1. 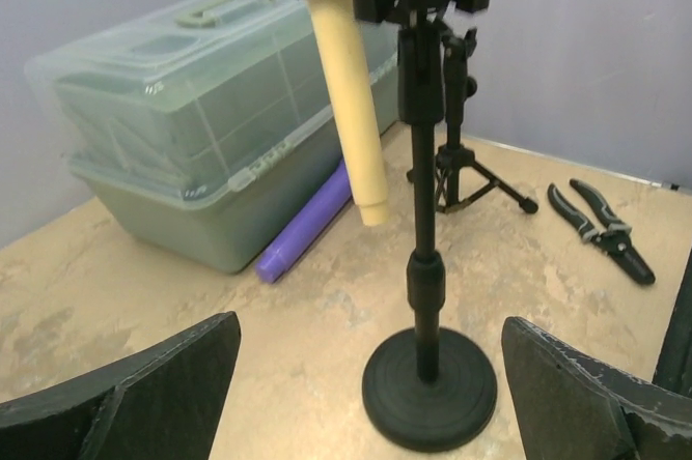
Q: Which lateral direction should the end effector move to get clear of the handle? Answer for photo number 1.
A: left
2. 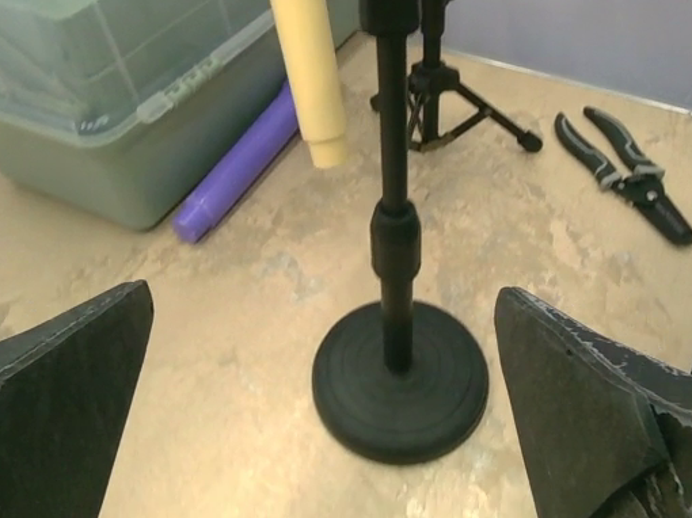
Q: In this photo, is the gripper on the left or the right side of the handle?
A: left
